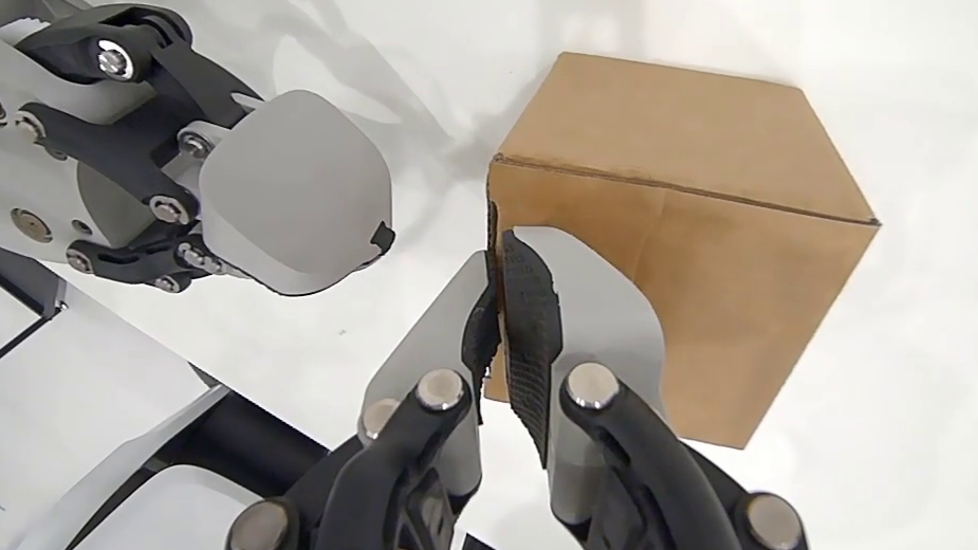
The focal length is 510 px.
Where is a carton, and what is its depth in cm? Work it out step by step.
Pixel: (737, 274)
Edges: (516, 124), (824, 314)
Span in the image = √((824 − 516)² + (314 − 124)²) = 362 px
Real span ≈ 9.1 cm
Depth = focal length × real span ÷ span in the image = 510 × 9.1 ÷ 362 = 12.8 cm
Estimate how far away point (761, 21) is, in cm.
15.0
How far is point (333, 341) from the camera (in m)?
0.30
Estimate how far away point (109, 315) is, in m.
1.34
